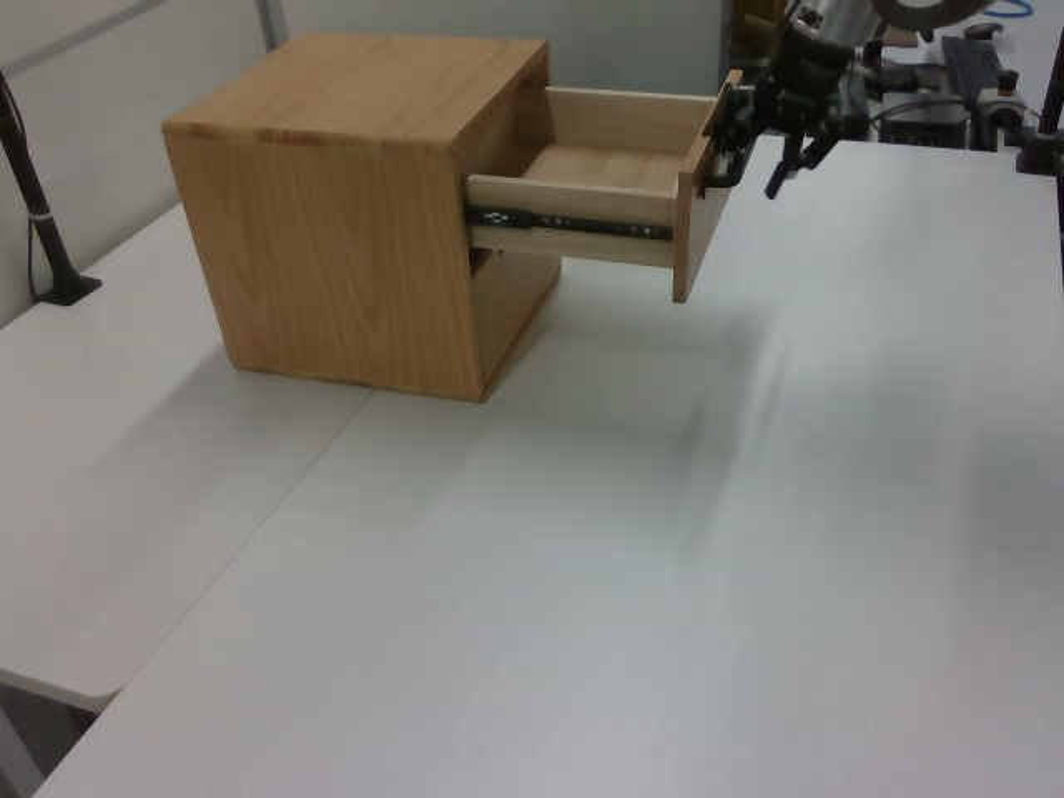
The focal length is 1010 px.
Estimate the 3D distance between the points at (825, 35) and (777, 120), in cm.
10.2
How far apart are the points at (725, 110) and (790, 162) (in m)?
0.093
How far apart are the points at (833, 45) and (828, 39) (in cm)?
2.0
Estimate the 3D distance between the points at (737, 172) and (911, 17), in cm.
27.0
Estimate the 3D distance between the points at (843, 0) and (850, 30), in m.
0.030
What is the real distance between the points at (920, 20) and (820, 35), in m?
0.134
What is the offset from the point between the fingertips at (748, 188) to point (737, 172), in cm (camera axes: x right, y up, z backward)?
-1.8, 1.3, 2.5
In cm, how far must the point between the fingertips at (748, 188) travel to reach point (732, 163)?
4.2
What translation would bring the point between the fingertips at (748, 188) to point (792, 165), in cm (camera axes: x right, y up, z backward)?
4.1, 1.9, 2.9
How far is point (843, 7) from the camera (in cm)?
97.2
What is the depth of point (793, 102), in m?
1.061
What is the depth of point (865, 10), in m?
0.975
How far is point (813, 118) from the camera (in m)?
1.073
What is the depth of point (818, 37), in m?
1.003
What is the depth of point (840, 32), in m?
0.986
